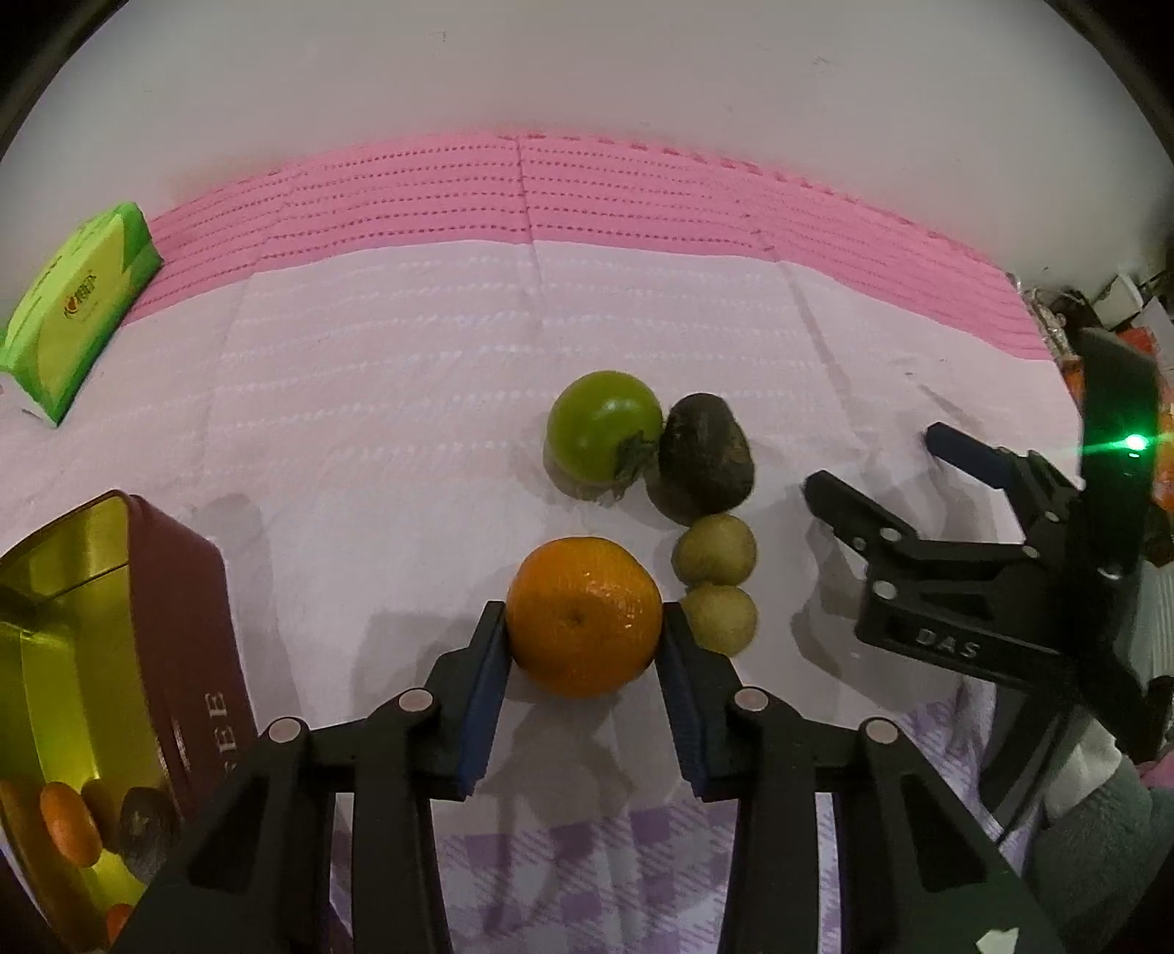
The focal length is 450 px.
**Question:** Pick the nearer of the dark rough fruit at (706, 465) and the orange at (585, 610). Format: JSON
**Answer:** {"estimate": "orange"}

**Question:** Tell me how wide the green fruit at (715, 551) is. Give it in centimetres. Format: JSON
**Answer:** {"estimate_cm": 2.7}

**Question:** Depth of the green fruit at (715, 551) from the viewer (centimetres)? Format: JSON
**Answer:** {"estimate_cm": 13.2}

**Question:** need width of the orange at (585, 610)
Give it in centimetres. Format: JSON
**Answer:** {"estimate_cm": 3.7}

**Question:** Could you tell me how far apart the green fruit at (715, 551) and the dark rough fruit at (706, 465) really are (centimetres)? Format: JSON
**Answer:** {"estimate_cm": 2.6}

